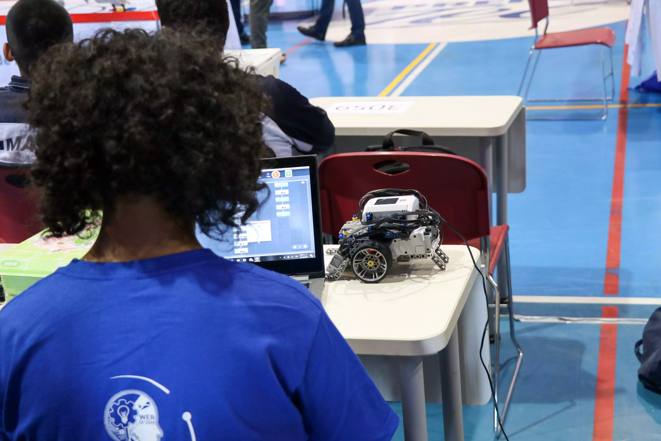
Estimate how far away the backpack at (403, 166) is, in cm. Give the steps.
Opposite edges: (365, 150), (456, 154)
Physical size ~ 29.8 cm
Size in the image = sqrt((456 - 365)**2 + (154 - 150)**2) = 91 px
Focal length ~ 700 px
Depth = focal length * physical size / size in the image = 700 * 29.8 / 91 = 229.2 cm
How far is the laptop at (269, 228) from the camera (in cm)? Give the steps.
Opposite edges: (314, 155), (314, 295)
Physical size ~ 32.0 cm
Size in the image = 295 - 155 = 140 px
Depth = focal length * physical size / size in the image = 700 * 32.0 / 140 = 160.0 cm
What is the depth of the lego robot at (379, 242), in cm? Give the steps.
Opposite edges: (329, 262), (448, 262)
Physical size ~ 28.3 cm
Size in the image = 448 - 329 = 119 px
Depth = focal length * physical size / size in the image = 700 * 28.3 / 119 = 166.5 cm
